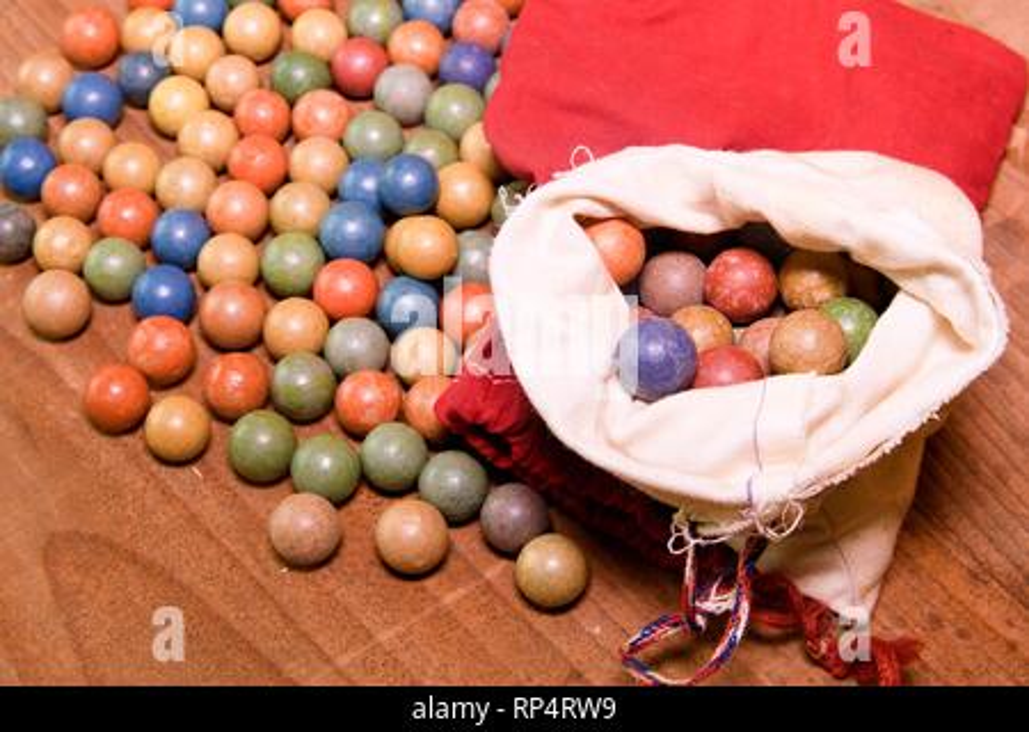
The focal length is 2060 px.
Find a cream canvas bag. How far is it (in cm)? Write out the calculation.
Location: (780, 422)
Edge pixels: (497, 248), (936, 412)
Apparent size = sqrt((936 - 497)^2 + (412 - 248)^2) = 469 px
True size: about 9.8 cm
Distance = focal length * true size / apparent size = 2060 * 9.8 / 469 = 43.0 cm
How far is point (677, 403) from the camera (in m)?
0.424
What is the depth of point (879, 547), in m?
0.454
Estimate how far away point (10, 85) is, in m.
0.543
